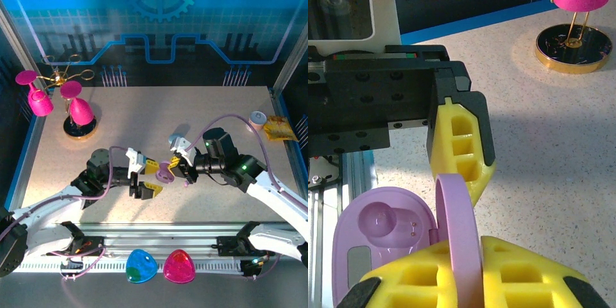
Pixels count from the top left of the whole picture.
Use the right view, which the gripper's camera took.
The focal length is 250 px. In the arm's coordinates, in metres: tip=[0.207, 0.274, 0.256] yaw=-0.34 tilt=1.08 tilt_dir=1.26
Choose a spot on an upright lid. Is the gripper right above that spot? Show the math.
Upright lid: at (456, 219)
Where the gripper would land: (470, 249)
Error right in the image ≈ -0.003 m
Error up in the image ≈ 0.002 m
Image right, in the arm's axes = (cos(yaw), sin(yaw)) = (cos(-0.34), sin(-0.34)) = (0.943, -0.333)
Image up, in the arm's axes = (-sin(yaw), cos(yaw)) = (0.333, 0.943)
Move = error right × image right + error up × image up = -0.003 × (0.943, -0.333) + 0.002 × (0.333, 0.943) = (-0.002, 0.003) m
Target = tip + move = (0.207, 0.274) + (-0.002, 0.003) = (0.205, 0.277) m
Distance to move = √((-0.002)² + 0.003²) = 0.004 m
Lined up (within 0.02 m)? 0.004 < 0.02, so yes
